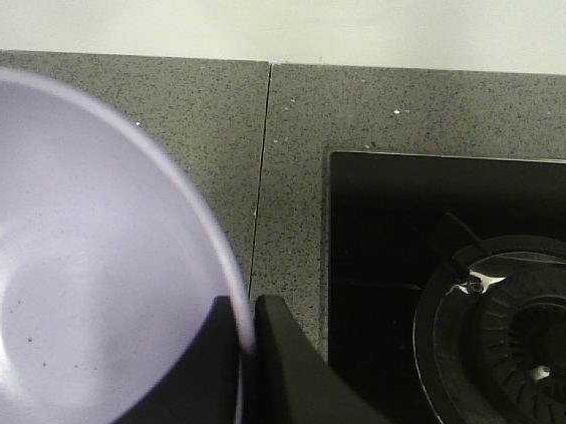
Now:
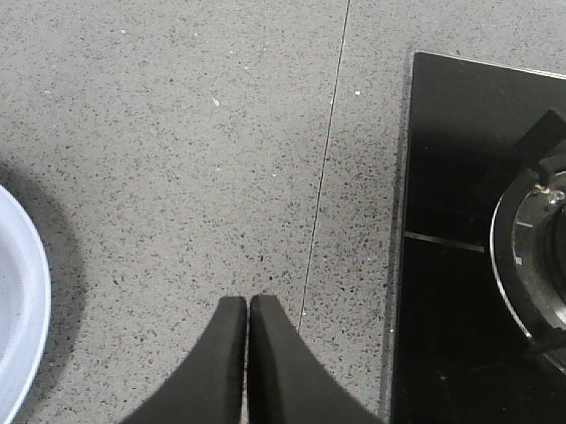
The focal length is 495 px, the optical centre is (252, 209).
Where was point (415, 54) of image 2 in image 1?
[332, 154]
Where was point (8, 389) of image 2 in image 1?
out of view
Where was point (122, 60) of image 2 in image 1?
hidden
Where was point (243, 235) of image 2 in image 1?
hidden
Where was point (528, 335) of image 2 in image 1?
out of view
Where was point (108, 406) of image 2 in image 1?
out of view
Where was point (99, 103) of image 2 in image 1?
hidden
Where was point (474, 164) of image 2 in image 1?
[394, 262]
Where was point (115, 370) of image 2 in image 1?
out of view
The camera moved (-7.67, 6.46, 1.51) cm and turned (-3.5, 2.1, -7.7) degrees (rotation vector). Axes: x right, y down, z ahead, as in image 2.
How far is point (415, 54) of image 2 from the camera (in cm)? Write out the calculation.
In image 1: (332, 154)
Lens distortion: small
Without the rotation = (332, 154) rotated by (3.5, -2.1, 7.7) degrees = (323, 134)
Parallax in x = 323 - 415 = -92 px
Pixels from centre = 323 - 252 = 71 px
Depth = (focal length × move right - pixels from centre × move ahead) / parallax = (495 × (-7.67) - 71 × 1.51) / (-92) = (-3796.65 - 107.21) / (-92) = -3903.86 / (-92) = 42.4 cm
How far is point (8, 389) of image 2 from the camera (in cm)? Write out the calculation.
In image 1: out of view, so can't triangulate
Estimated depth ≈ 27.5 cm
